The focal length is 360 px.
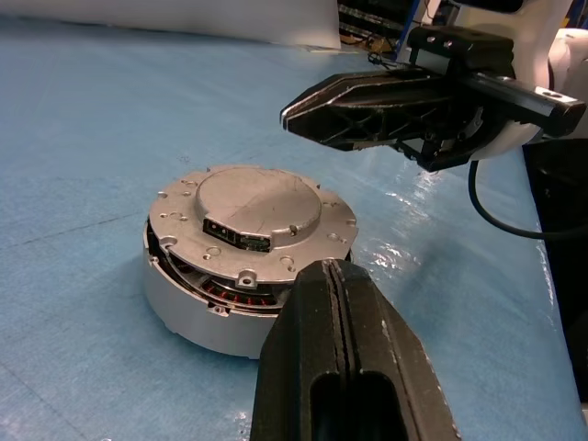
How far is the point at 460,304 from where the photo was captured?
0.22 m

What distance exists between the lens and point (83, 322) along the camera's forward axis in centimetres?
14.1

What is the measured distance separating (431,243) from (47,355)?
24.3cm

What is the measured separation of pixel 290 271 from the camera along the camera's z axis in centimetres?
12.6

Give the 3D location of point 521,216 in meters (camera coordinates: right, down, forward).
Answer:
(0.236, -0.011, 0.367)

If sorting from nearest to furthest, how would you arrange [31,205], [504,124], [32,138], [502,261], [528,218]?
[504,124], [31,205], [32,138], [502,261], [528,218]

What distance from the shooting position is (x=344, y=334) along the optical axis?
6.7 centimetres

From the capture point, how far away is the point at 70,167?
22.4cm

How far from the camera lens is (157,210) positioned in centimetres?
14.9

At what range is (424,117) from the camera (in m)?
0.14

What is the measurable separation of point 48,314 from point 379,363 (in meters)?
0.14

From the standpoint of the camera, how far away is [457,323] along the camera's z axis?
20.3cm

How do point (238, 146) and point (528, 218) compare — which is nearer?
point (238, 146)

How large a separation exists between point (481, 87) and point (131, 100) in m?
0.31

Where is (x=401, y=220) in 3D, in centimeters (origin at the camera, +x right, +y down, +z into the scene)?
(8.7, -0.5, 28.9)

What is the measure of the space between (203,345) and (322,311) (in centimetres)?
8.0

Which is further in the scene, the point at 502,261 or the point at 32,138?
the point at 502,261

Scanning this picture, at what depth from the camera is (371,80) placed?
13.9 centimetres

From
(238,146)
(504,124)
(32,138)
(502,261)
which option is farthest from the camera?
(238,146)

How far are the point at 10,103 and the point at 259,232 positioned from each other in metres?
0.27

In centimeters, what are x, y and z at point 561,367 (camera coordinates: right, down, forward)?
(15.1, 7.9, 19.9)

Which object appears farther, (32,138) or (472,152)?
(32,138)

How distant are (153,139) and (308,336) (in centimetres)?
26.5
